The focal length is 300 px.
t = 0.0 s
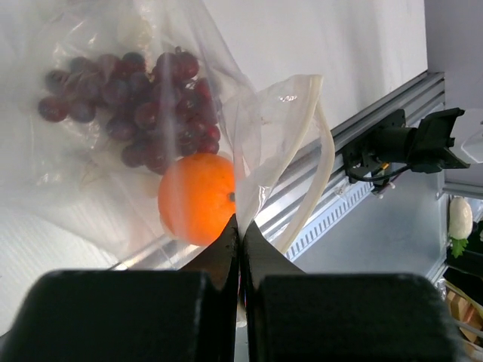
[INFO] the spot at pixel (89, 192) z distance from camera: 27.0 cm.
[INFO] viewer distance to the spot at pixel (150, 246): 31.2 cm.
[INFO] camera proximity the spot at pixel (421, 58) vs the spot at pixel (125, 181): The spot at pixel (125, 181).
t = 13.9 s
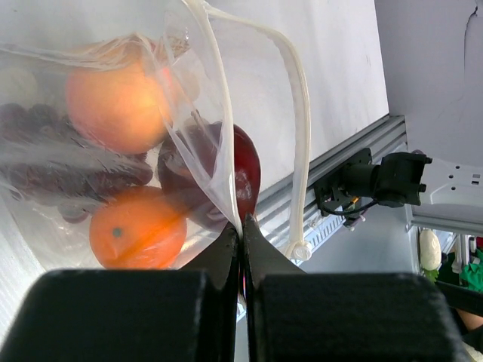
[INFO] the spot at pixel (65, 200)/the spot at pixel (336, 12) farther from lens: The spot at pixel (336, 12).
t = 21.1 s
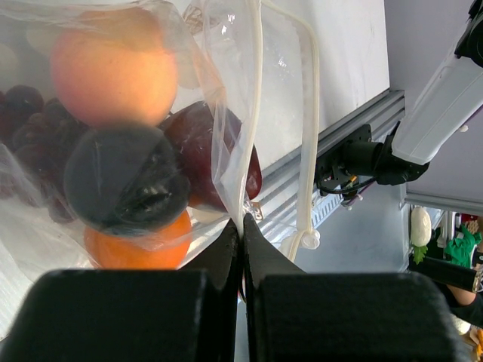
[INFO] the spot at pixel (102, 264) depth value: 19.6 cm.
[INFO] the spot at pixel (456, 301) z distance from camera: 138.1 cm.
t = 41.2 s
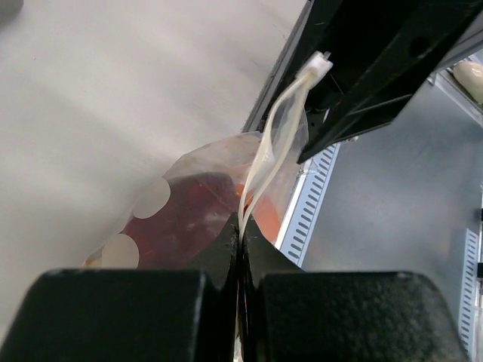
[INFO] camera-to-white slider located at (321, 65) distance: 15.3 cm.
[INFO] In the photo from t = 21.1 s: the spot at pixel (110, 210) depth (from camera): 16.3 cm.
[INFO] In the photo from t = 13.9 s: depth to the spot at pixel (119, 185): 27.5 cm.
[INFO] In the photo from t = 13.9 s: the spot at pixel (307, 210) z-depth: 50.9 cm.
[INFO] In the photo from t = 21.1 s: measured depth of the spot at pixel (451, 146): 68.5 cm.
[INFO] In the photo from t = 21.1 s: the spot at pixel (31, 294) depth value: 3.4 cm.
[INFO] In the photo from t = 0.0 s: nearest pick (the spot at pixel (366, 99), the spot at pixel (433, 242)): The spot at pixel (366, 99).
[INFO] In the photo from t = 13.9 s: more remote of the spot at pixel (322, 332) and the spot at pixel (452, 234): The spot at pixel (452, 234).
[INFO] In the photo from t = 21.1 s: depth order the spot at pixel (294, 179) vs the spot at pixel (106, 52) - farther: The spot at pixel (294, 179).
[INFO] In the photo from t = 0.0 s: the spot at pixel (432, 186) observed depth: 72.9 cm.
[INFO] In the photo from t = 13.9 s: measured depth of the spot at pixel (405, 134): 75.7 cm.
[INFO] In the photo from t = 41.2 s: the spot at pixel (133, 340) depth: 3.0 cm.
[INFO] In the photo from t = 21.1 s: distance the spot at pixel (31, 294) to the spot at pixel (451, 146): 83.4 cm.
